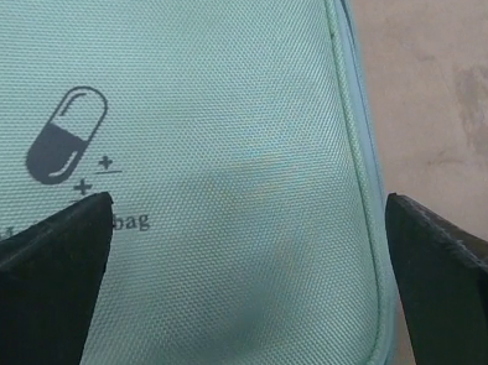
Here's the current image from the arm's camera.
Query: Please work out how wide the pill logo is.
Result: Roughly 16 mm.
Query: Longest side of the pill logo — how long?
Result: It measures roughly 37 mm.
